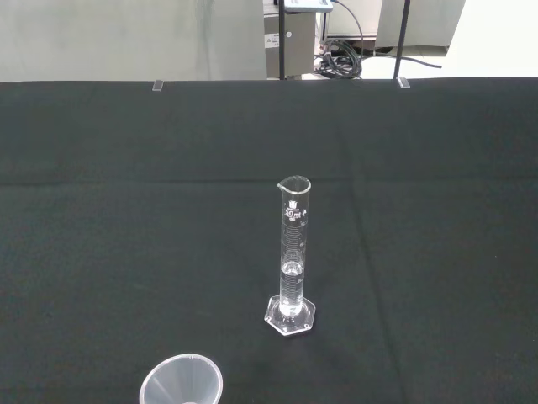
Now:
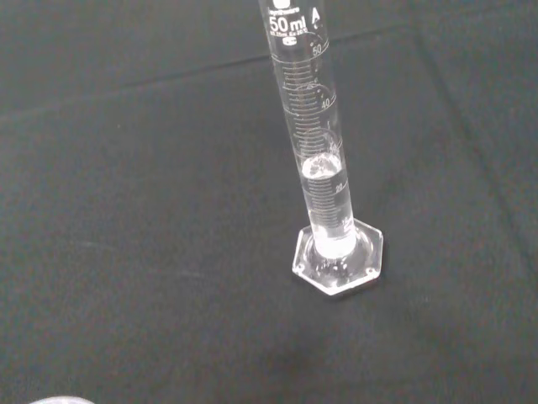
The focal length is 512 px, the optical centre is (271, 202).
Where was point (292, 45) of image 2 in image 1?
[292, 220]
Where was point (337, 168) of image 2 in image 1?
[300, 271]
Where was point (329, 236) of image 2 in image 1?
[289, 303]
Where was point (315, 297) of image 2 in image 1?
[276, 335]
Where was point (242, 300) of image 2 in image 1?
[234, 332]
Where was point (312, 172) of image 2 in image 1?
[286, 270]
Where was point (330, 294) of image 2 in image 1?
[284, 335]
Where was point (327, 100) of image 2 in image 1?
[302, 243]
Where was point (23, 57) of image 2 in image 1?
[79, 139]
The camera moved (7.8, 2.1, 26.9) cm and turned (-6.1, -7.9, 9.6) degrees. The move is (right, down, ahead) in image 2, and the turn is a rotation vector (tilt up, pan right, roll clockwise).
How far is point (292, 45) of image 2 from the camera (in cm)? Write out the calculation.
In image 1: (292, 220)
Lens distortion: small
Without the rotation = (292, 220) rotated by (6.1, 7.9, -9.6) degrees = (362, 156)
Disparity in y = 156 - 45 = 111 px
Pixels from centre = 156 - 202 = -46 px
Depth = (focal length × move down - pixels from centre × move ahead) / disparity = (512 × 2.1 - (-46) × 26.9) / 111 = (1075.2 - (-1237.4)) / 111 = 2312.6 / 111 = 20.8 cm
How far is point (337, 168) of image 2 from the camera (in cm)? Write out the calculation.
In image 1: (300, 271)
Lens distortion: small
Without the rotation = (300, 271) rotated by (6.1, 7.9, -9.6) degrees = (378, 205)
Disparity in x = 378 - 337 = 41 px
Pixels from centre = 378 - 271 = 107 px
Depth = (focal length × move right - pixels from centre × move ahead) / disparity = (512 × 7.8 - 107 × 26.9) / 41 = (3993.6 - 2878.3) / 41 = 1115.3 / 41 = 27.2 cm
